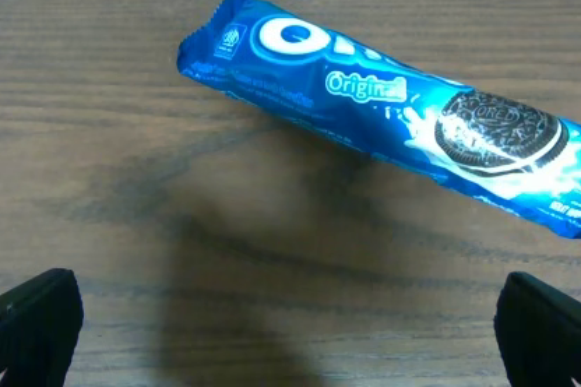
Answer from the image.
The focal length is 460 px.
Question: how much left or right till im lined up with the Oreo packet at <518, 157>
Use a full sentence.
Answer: The lateral offset of the Oreo packet at <518, 157> from the gripper fingertips is 3.4 in to the right.

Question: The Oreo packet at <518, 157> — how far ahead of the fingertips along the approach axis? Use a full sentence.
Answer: Looking down the gripper's axis, the fingertips are behind the Oreo packet at <518, 157> by 3.0 in.

